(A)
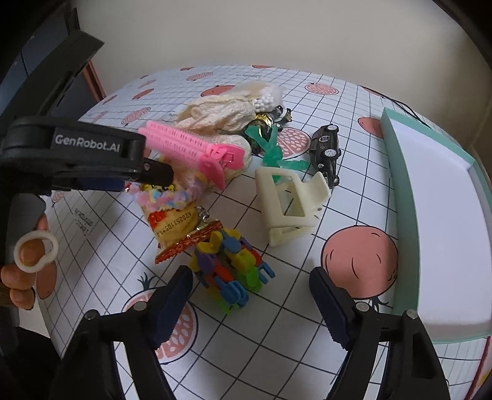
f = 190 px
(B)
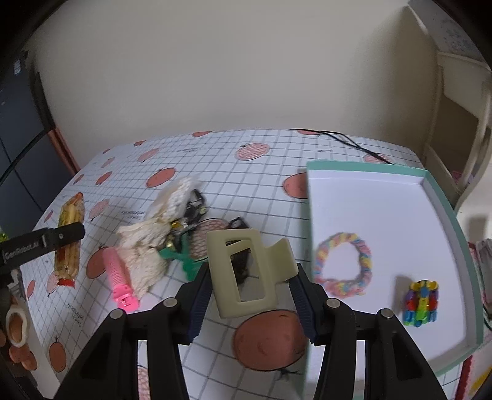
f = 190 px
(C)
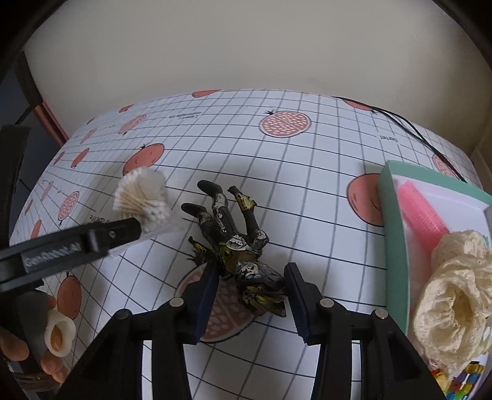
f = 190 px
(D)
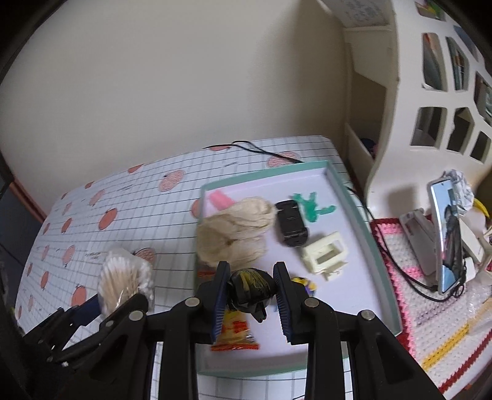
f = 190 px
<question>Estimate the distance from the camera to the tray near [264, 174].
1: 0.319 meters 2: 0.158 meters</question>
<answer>1</answer>
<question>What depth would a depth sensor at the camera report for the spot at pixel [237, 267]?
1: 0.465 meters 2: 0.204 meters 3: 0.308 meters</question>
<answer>2</answer>
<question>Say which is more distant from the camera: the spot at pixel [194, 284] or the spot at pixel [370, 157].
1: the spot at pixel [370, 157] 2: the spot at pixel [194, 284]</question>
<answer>1</answer>
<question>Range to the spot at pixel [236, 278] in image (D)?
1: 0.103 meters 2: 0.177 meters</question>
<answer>1</answer>
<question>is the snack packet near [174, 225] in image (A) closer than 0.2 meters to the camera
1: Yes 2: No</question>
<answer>1</answer>
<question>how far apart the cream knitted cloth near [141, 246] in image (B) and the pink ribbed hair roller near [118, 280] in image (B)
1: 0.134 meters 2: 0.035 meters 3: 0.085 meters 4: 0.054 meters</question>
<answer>4</answer>
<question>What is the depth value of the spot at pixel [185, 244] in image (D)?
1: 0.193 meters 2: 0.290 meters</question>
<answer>2</answer>
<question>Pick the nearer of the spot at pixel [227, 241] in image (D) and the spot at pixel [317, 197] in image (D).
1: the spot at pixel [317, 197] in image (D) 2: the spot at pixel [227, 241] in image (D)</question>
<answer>2</answer>
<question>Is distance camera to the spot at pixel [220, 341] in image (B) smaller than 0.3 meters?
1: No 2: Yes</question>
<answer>2</answer>
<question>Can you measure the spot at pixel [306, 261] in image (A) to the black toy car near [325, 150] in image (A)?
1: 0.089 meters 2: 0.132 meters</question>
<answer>1</answer>
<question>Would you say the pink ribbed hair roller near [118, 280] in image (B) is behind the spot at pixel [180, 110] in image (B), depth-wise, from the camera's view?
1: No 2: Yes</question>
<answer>1</answer>
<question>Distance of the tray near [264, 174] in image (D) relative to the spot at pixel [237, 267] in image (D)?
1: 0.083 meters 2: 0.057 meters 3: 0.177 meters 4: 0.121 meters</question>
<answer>3</answer>
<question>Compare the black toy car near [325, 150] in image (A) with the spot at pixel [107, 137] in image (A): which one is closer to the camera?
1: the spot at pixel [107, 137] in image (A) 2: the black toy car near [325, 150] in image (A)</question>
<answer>1</answer>
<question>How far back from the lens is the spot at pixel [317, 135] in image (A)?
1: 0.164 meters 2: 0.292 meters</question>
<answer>1</answer>
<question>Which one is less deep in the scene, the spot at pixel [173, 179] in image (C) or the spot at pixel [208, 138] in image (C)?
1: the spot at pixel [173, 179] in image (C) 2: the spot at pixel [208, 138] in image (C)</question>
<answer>1</answer>
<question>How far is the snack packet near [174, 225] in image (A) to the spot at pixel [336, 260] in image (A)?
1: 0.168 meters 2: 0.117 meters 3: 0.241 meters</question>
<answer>2</answer>
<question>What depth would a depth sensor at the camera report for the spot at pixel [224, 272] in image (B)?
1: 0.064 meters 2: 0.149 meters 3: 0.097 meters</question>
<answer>3</answer>
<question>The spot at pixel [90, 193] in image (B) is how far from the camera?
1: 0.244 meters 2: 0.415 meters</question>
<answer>2</answer>
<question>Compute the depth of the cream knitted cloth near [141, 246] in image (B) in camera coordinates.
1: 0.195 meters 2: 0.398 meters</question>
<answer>1</answer>
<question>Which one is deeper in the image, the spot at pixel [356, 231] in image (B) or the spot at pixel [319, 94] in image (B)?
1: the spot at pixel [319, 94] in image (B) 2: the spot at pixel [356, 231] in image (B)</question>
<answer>1</answer>
